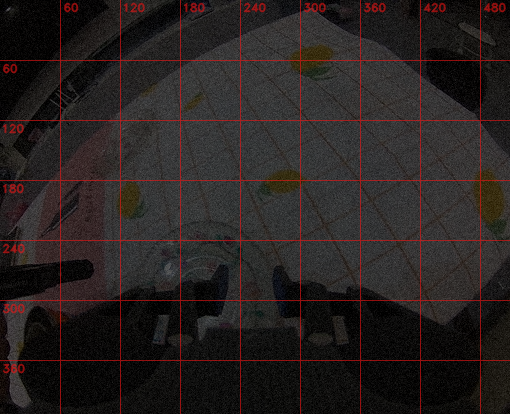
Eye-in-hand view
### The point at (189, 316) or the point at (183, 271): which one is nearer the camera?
The point at (189, 316), by the look of it.

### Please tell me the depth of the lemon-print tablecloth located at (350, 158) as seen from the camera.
About 8.8 inches.

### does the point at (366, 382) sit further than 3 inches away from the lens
No.

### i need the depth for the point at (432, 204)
It's roughly 6.9 inches from the lens.

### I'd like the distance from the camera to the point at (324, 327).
Approximately 2.5 inches.

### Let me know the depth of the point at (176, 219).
The point at (176, 219) sits about 10.3 inches away.

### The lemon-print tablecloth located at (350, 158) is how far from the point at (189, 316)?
Straight line: 8.4 inches.

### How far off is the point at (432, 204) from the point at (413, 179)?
My estimate is 1.2 inches.

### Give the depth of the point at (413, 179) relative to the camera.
I'd say 7.5 inches.

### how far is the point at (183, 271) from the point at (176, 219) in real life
Roughly 2.9 inches.

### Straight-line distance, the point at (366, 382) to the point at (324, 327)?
Approximately 1.0 inches.

